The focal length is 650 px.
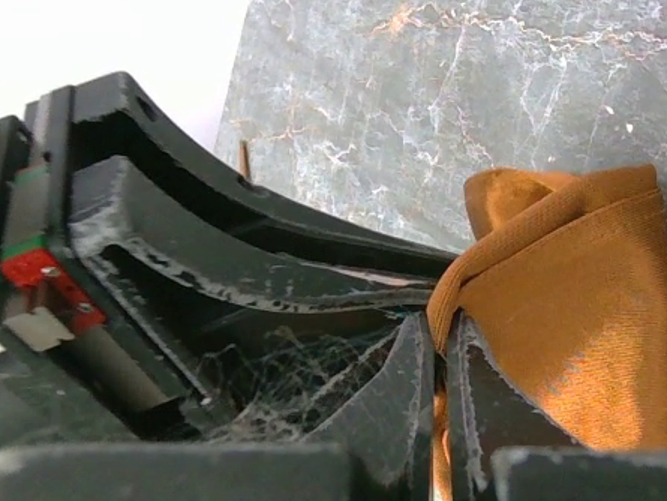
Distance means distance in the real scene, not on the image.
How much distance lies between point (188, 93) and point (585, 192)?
0.559 metres

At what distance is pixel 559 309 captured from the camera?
0.520 feet

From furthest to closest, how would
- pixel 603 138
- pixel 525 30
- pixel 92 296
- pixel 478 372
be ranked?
pixel 525 30
pixel 603 138
pixel 92 296
pixel 478 372

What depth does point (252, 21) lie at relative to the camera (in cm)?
54.7

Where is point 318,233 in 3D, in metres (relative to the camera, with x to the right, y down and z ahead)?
(-0.003, -0.005, 0.177)

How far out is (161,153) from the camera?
0.516 feet

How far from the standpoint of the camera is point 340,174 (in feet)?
1.223

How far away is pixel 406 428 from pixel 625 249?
0.105 meters

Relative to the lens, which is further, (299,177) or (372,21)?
(299,177)

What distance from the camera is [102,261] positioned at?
0.127 meters

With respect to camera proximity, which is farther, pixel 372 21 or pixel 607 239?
pixel 372 21

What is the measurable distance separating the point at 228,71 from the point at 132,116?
489 mm

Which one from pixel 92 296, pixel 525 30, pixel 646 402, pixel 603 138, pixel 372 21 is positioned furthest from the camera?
pixel 372 21

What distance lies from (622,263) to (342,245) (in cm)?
7.5

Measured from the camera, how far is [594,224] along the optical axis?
0.517 feet

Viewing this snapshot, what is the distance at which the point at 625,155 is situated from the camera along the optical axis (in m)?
0.185

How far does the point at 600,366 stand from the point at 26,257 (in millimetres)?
131

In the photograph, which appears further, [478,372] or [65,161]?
[65,161]

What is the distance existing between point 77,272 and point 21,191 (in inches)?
0.91

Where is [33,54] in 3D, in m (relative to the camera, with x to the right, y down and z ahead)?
(-0.254, -0.169, 0.615)

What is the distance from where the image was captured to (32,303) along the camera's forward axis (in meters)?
0.124

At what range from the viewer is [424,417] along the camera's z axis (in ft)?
0.286

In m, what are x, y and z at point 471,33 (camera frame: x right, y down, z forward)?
(0.058, -0.091, 0.265)
